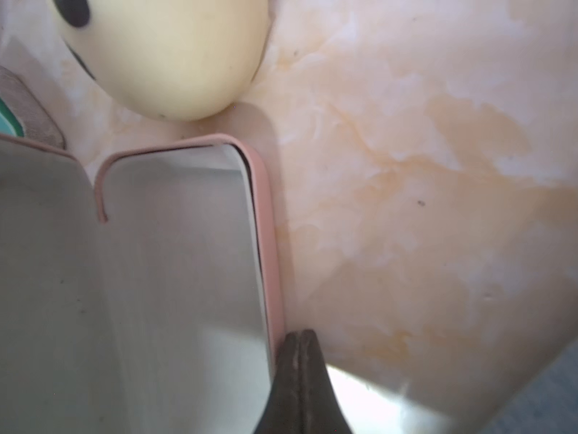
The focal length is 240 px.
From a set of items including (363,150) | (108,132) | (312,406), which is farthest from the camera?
(108,132)

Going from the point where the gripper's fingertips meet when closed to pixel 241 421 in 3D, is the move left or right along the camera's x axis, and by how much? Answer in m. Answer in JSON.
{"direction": "left", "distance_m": 0.025}

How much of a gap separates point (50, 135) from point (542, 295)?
22.9cm

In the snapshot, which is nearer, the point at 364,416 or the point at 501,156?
the point at 501,156

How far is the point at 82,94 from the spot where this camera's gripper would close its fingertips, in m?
0.167

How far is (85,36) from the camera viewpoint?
7.0 centimetres

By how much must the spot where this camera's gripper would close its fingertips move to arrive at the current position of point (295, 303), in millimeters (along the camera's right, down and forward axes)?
(-1, -16, 5)

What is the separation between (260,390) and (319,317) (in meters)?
0.040

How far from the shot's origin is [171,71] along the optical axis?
0.239ft

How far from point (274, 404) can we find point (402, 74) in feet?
0.322

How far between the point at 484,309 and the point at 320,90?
8.8 cm

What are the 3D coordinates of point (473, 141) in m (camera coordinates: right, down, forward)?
(0.056, -0.021, 0.072)

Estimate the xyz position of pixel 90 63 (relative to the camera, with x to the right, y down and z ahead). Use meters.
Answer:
(-0.060, -0.043, 0.075)

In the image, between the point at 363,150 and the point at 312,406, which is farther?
the point at 363,150

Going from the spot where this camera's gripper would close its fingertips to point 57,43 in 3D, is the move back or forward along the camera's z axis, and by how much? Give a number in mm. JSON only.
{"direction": "forward", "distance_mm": 43}

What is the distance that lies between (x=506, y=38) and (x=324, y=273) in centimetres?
8.8

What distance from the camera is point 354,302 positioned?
9.2 centimetres

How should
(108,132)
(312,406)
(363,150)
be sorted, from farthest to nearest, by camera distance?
(108,132), (363,150), (312,406)

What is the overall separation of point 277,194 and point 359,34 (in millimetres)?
59

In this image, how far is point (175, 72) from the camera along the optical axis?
0.073 metres

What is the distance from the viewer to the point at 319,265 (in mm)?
95

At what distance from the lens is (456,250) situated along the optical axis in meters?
0.077

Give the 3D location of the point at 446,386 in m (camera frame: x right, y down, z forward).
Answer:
(0.055, 0.055, 0.083)

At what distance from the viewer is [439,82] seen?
0.074m

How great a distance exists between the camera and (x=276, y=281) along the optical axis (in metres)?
0.096

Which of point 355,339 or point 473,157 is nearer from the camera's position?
point 473,157

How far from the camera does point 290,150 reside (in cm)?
9.4
